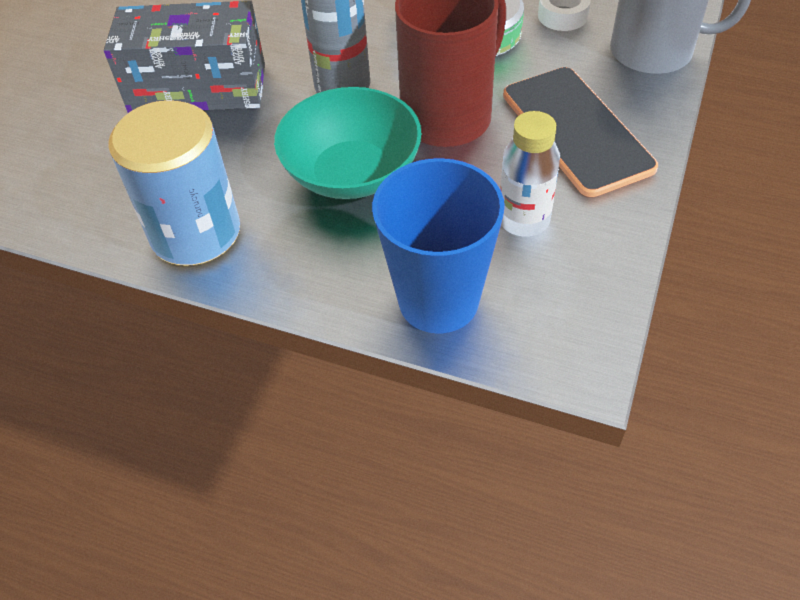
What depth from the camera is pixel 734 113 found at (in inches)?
66.68

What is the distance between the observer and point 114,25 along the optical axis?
2.413ft

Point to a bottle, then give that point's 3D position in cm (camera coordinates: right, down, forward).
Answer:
[530,174], at (9.6, -9.2, 61.0)

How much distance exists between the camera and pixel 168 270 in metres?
0.66

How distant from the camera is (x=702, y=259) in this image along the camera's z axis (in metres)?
1.47

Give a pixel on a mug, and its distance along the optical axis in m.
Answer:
(449, 65), 0.660 m

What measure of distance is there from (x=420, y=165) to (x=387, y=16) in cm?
34.0

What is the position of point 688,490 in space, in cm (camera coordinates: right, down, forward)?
(42.2, 27.8, 121.8)

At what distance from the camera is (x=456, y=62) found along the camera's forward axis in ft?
2.16

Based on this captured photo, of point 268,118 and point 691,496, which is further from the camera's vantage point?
point 691,496

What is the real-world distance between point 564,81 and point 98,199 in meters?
0.43

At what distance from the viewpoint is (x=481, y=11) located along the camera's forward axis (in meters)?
0.69

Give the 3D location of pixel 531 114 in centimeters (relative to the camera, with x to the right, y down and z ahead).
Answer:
(9.6, -13.5, 60.6)

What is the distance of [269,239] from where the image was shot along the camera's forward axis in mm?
674

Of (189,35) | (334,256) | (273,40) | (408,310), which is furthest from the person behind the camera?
(273,40)

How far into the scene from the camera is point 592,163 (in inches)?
27.50

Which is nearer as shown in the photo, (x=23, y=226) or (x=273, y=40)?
(x=23, y=226)

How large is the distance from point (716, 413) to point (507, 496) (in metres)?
0.36

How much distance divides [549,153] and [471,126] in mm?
130
